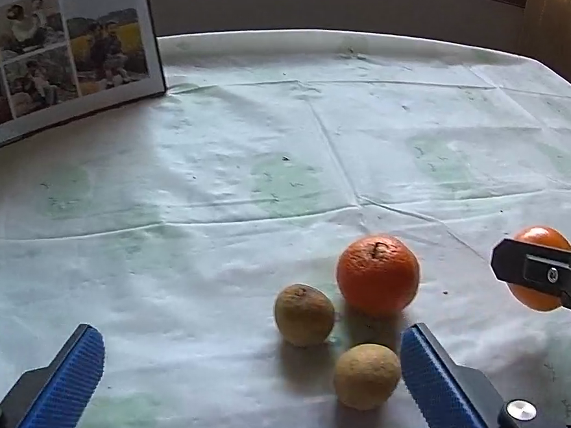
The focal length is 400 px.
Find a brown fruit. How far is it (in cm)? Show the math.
Position in the image: (305, 315)
Opposite edges: (274, 315), (335, 315)
Size in the image = 335 - 274 = 61 px
Actual size ~ 2.5 cm
Distance = focal length * actual size / size in the image = 400 * 2.5 / 61 = 16.4 cm
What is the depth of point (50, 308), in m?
0.184
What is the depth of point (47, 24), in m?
0.293
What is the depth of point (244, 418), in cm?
14.5
